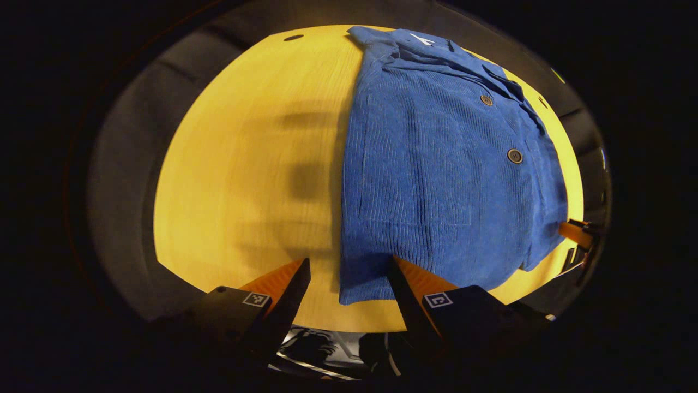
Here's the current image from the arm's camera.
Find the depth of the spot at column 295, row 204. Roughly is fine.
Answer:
Around 17 centimeters.
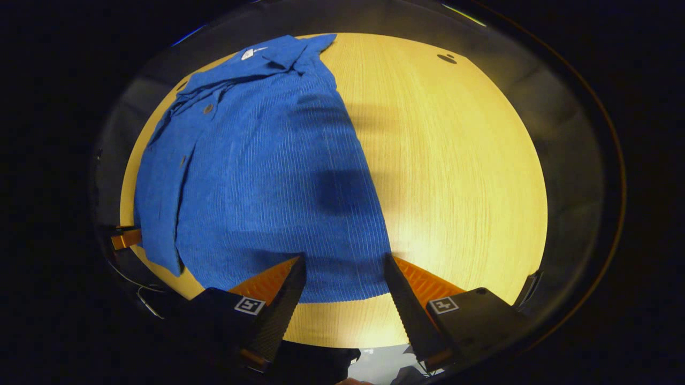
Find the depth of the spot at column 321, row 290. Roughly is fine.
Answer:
Around 14 centimeters.
